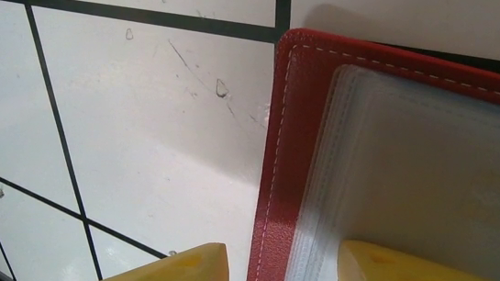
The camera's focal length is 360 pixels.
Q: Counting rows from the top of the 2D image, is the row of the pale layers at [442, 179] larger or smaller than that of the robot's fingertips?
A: Smaller
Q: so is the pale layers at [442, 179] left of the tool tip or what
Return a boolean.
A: False
